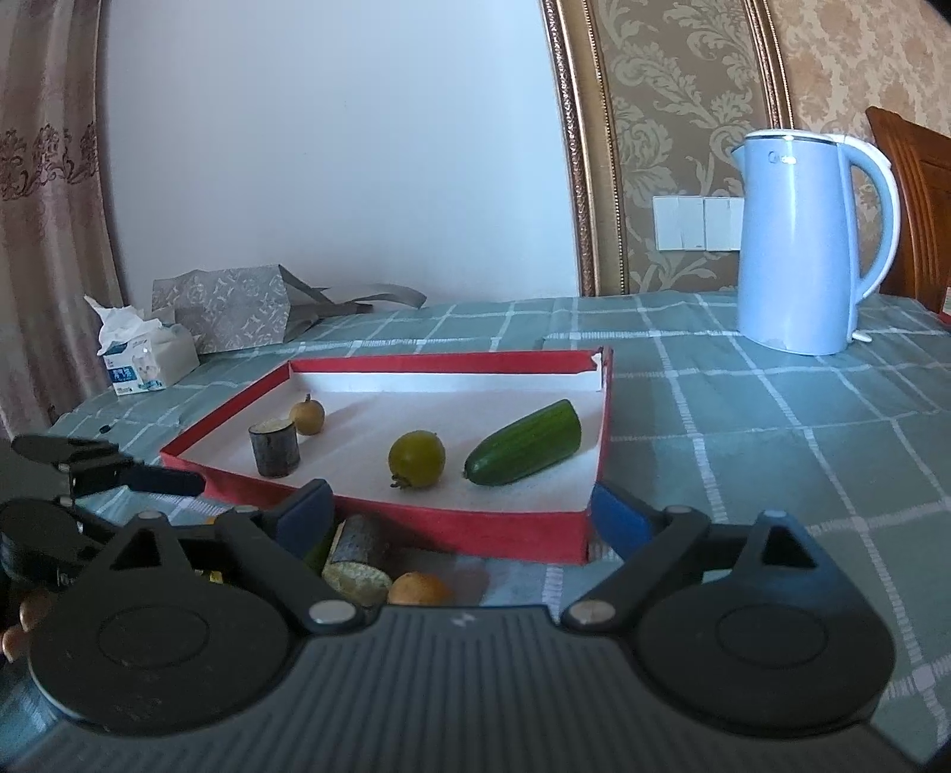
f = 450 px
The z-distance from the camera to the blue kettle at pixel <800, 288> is 0.347 m.
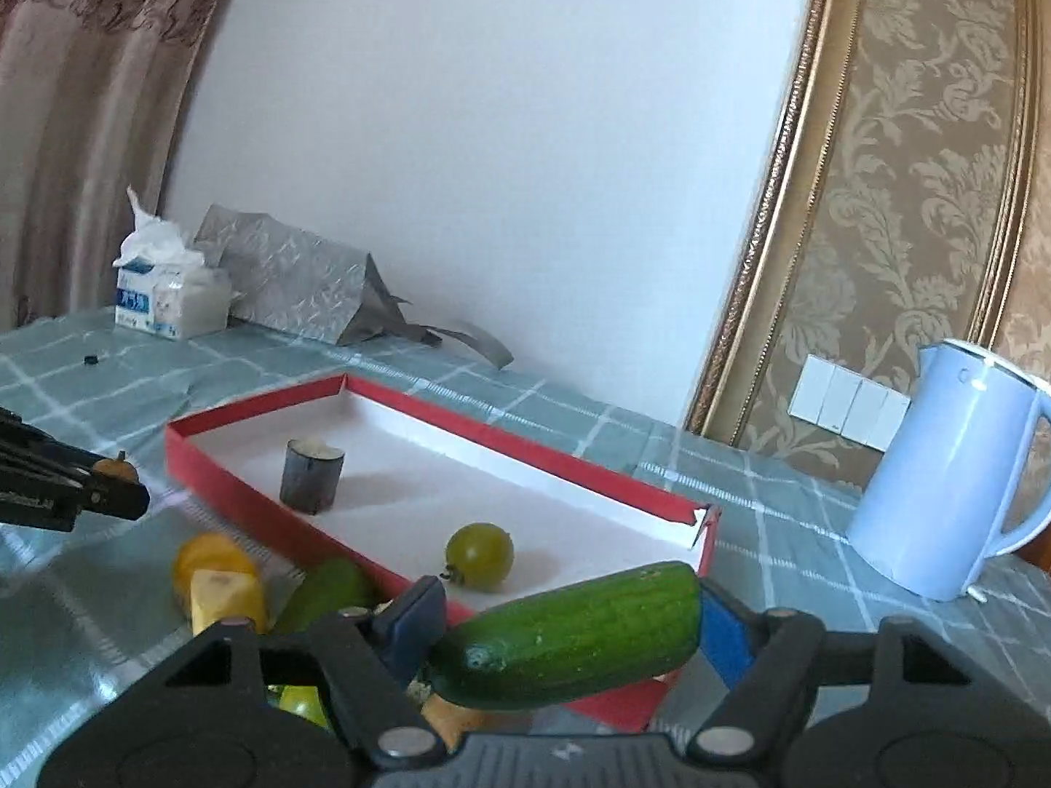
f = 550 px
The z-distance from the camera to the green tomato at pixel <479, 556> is 0.266 m.
